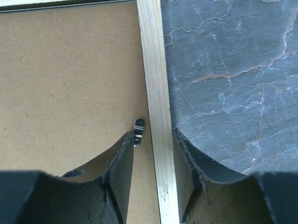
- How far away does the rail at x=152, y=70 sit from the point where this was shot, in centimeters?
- Its depth is about 14.9 cm.
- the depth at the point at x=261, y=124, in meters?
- It's roughly 0.167 m from the lens.
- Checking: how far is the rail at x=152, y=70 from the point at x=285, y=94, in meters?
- It's about 0.113 m.
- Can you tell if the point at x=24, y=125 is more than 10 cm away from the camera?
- yes
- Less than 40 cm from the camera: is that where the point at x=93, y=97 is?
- yes
